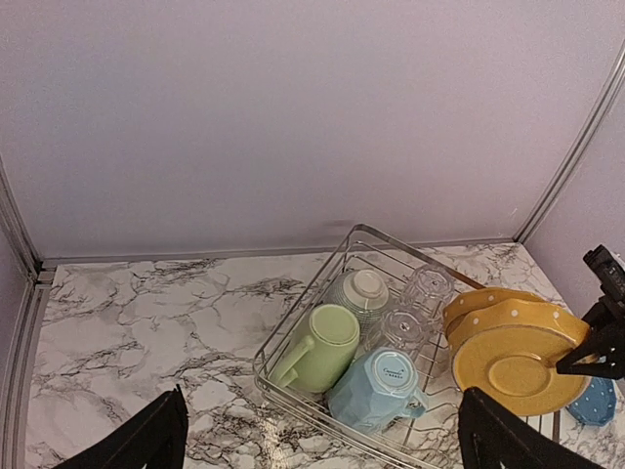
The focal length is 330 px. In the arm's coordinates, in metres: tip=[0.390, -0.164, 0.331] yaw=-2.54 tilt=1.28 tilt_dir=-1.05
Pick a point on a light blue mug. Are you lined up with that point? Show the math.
Light blue mug: pixel (376, 391)
Going straight down, the gripper lands: below the image
Gap right in the image ~ 0.103 m
Gap up in the image ~ 0.090 m
Image right, in the arm's axes = (cos(yaw), sin(yaw)) = (cos(-2.54), sin(-2.54)) = (-0.824, -0.566)
Image up, in the arm's axes = (-sin(yaw), cos(yaw)) = (0.566, -0.824)
Move = gap right * image right + gap up * image up = 0.103 * (-0.824, -0.566) + 0.090 * (0.566, -0.824) = (-0.034, -0.132) m
Goal = tip + move = (0.390, -0.164) + (-0.034, -0.132) = (0.356, -0.296) m
Length of the move = sqrt((-0.034)**2 + (-0.132)**2) = 0.136 m
Lined up (within 0.02 m)? 0.136 >= 0.02, so no
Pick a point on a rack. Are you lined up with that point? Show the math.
Rack: pixel (424, 442)
Going straight down, the gripper lands: below the image
Gap right in the image ~ 0.225 m
Gap up in the image ~ 0.064 m
Image right, in the arm's axes = (cos(yaw), sin(yaw)) = (cos(-2.54), sin(-2.54)) = (-0.824, -0.566)
Image up, in the arm's axes = (-sin(yaw), cos(yaw)) = (0.566, -0.824)
Move = gap right * image right + gap up * image up = 0.225 * (-0.824, -0.566) + 0.064 * (0.566, -0.824) = (-0.149, -0.180) m
Goal = tip + move = (0.390, -0.164) + (-0.149, -0.180) = (0.241, -0.344) m
Length of the move = sqrt((-0.149)**2 + (-0.180)**2) = 0.234 m
Lined up (within 0.02 m)? 0.234 >= 0.02, so no
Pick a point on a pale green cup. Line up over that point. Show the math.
Pale green cup: pixel (319, 352)
Going straight down, the gripper lands: below the image
Gap right in the image ~ 0.050 m
Gap up in the image ~ 0.140 m
Image right, in the arm's axes = (cos(yaw), sin(yaw)) = (cos(-2.54), sin(-2.54)) = (-0.824, -0.566)
Image up, in the arm's axes = (-sin(yaw), cos(yaw)) = (0.566, -0.824)
Move = gap right * image right + gap up * image up = 0.050 * (-0.824, -0.566) + 0.140 * (0.566, -0.824) = (0.038, -0.144) m
Goal = tip + move = (0.390, -0.164) + (0.038, -0.144) = (0.428, -0.308) m
Length of the move = sqrt(0.038**2 + (-0.144)**2) = 0.149 m
Lined up before moving (within 0.02 m)? 0.149 >= 0.02, so no
